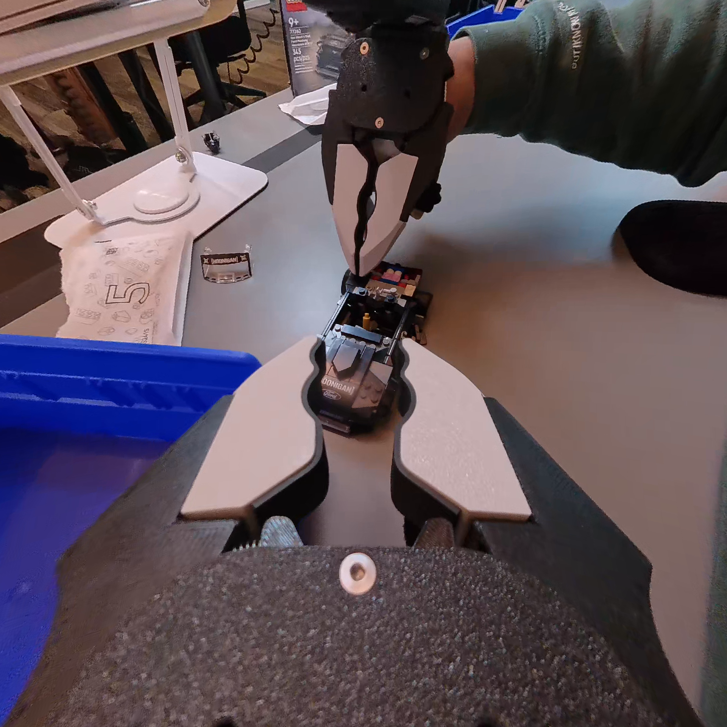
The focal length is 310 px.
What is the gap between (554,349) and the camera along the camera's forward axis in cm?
25.6

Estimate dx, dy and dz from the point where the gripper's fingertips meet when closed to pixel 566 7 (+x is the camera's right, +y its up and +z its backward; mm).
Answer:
(143, 241, -71)

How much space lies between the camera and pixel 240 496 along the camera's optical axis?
64 mm

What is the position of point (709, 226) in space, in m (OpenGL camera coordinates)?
(0.343, 0.135, -0.302)

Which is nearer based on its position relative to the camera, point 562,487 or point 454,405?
point 562,487

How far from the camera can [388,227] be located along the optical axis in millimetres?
231

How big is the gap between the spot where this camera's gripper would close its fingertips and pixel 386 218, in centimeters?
13.3

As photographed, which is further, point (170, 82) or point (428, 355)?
point (170, 82)

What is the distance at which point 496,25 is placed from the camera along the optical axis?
222 millimetres

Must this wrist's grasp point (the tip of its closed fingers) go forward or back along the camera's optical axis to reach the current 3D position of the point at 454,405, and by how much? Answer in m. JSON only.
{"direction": "back", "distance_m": 0.054}

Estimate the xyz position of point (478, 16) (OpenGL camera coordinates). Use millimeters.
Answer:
(241, 727, -638)

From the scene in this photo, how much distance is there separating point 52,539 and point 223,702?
238 mm

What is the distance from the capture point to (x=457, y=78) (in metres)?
0.226

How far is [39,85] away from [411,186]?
161.50 inches

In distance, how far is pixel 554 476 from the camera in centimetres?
7.0

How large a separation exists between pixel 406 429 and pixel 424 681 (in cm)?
4.8

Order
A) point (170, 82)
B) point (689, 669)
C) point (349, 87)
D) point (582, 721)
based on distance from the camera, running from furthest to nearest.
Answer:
point (170, 82) → point (349, 87) → point (689, 669) → point (582, 721)

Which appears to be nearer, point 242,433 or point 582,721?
point 582,721

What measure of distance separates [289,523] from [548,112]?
13.22 inches

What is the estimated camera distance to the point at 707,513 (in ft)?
0.623

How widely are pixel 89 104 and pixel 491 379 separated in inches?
86.53

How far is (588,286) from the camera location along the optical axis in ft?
0.962

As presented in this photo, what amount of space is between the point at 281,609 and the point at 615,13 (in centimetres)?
37.7

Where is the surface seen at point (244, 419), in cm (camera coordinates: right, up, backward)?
(-3.2, -1.5, -8.3)

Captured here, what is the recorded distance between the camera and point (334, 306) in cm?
28.6

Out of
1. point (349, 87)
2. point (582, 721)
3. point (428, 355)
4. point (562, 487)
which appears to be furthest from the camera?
point (349, 87)

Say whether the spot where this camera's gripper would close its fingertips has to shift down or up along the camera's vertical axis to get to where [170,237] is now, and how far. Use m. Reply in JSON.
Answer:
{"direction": "up", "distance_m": 0.127}
